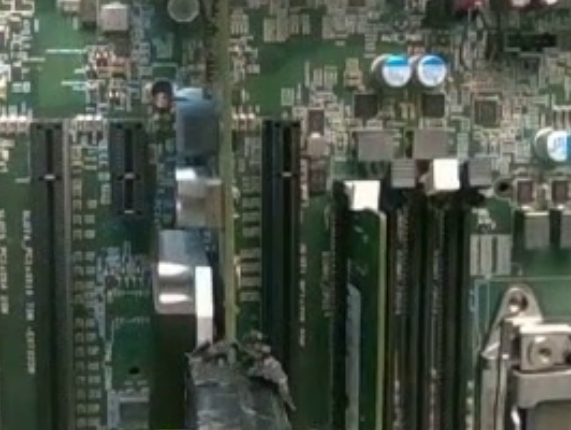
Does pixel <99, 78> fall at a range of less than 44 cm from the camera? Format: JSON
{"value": true}

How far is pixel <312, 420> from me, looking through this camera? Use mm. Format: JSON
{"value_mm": 243}

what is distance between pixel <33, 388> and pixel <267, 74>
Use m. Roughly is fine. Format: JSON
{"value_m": 0.11}

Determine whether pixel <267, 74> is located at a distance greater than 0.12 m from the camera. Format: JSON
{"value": true}

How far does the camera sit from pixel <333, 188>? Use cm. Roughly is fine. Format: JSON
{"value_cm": 23}

